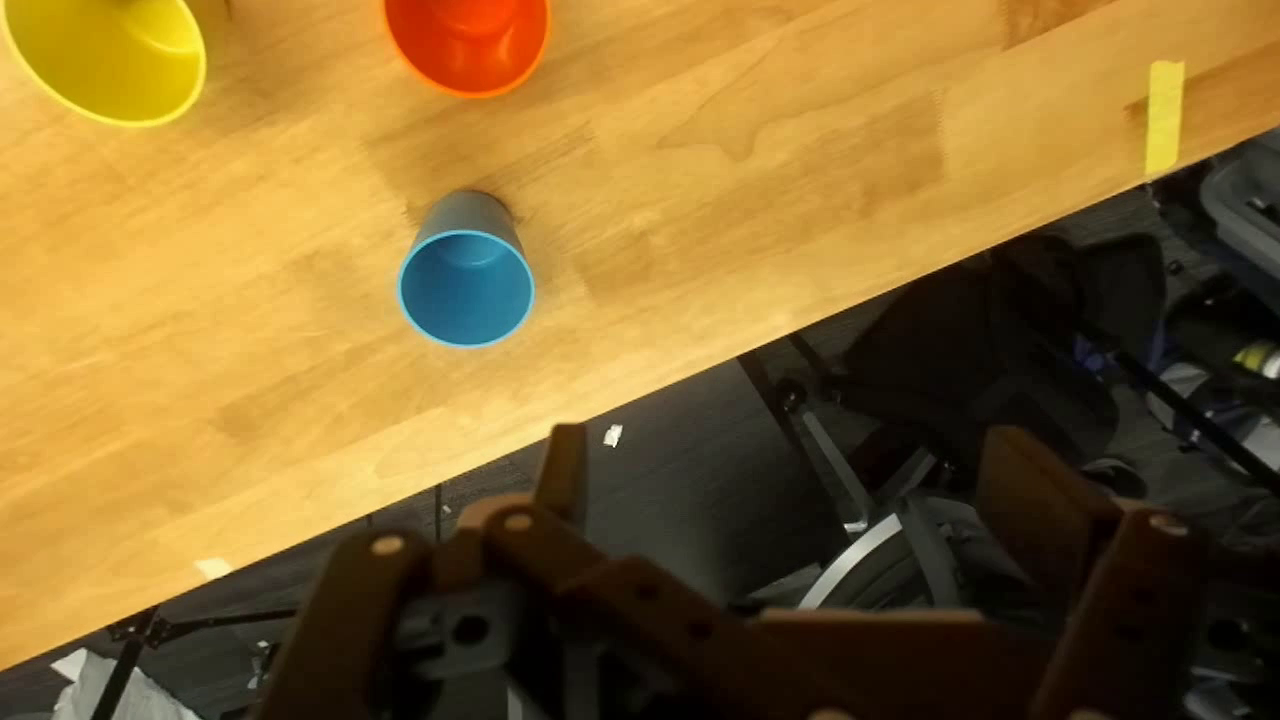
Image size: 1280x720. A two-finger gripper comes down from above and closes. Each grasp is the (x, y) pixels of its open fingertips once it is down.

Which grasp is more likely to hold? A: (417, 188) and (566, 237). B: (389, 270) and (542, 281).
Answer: B

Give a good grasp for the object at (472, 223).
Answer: [[389, 263], [543, 274]]

